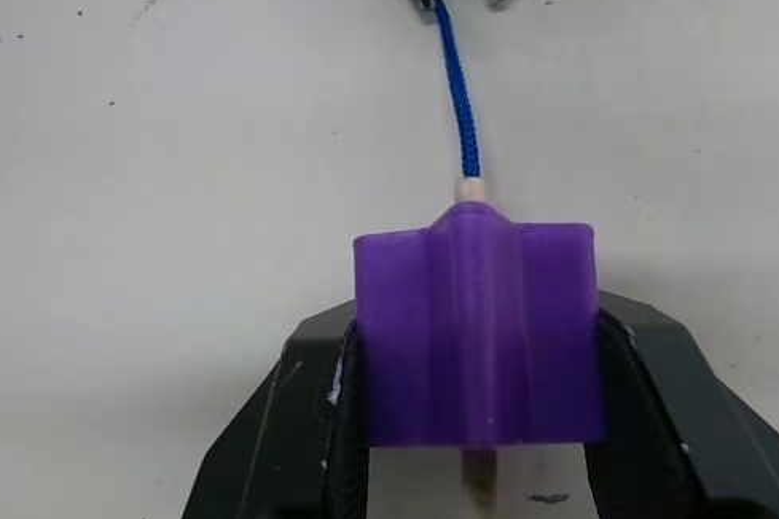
### How far does the purple block lie from the point of view of this shot?
About 75 mm

### How wide does the hand have to open to take the purple block?
About 31 mm

